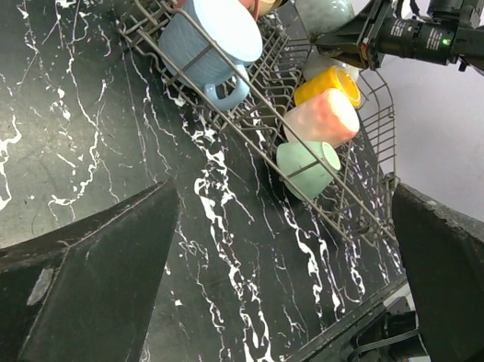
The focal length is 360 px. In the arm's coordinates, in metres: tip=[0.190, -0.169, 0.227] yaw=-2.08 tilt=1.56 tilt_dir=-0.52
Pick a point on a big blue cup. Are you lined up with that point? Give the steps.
Big blue cup: at (227, 22)
Going straight down, the gripper lands at: (62, 292)
Offset right in the picture ≈ 0.030 m
Offset up in the picture ≈ 0.281 m
Picture right, in the arm's axes = (cos(yaw), sin(yaw)) = (cos(-2.08), sin(-2.08)) = (-0.487, -0.873)
Picture up, in the arm's axes = (-sin(yaw), cos(yaw)) = (0.873, -0.487)
Move = offset right × picture right + offset up × picture up = 0.030 × (-0.487, -0.873) + 0.281 × (0.873, -0.487) = (0.231, -0.163) m
Target = tip + move = (0.190, -0.169) + (0.231, -0.163) = (0.421, -0.332) m
Distance to move = √(0.231² + (-0.163)²) = 0.283 m
Lined up (within 0.02 m)? 0.283 ≥ 0.02, so no
